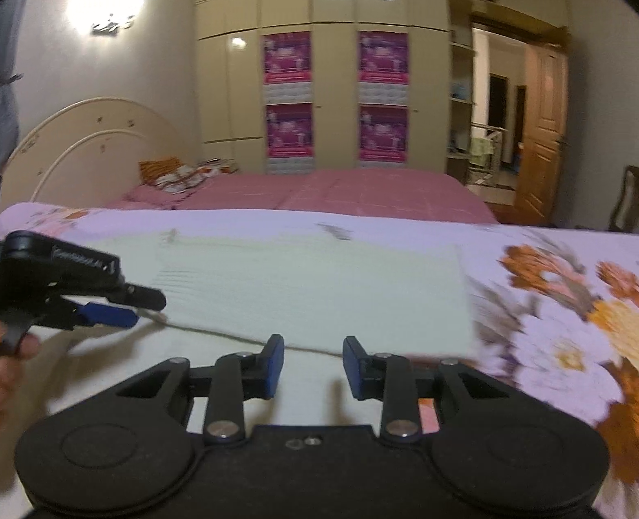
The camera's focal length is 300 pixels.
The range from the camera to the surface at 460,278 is 0.29 m.
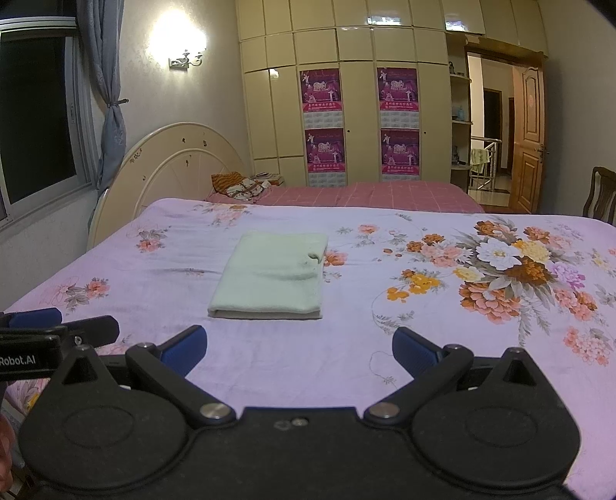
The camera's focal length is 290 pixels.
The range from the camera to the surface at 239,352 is 0.38 m.
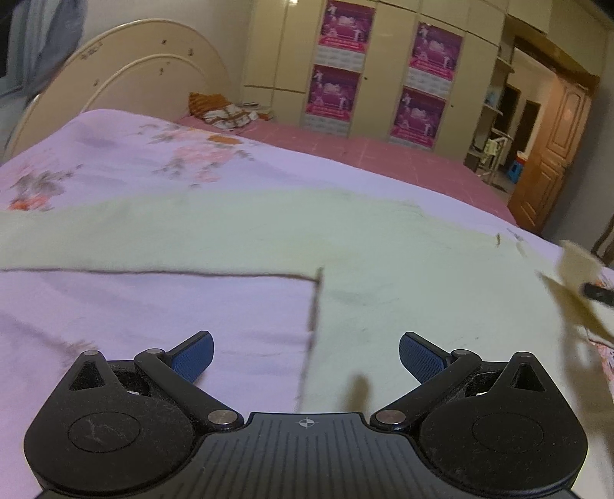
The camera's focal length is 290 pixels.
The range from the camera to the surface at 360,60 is 1.85 m.
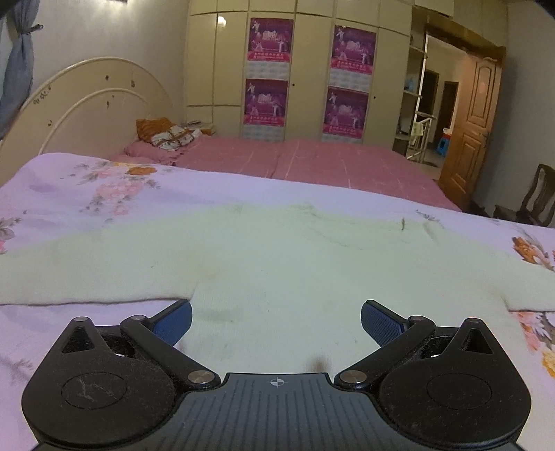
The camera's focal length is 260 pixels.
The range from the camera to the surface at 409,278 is 0.26 m.
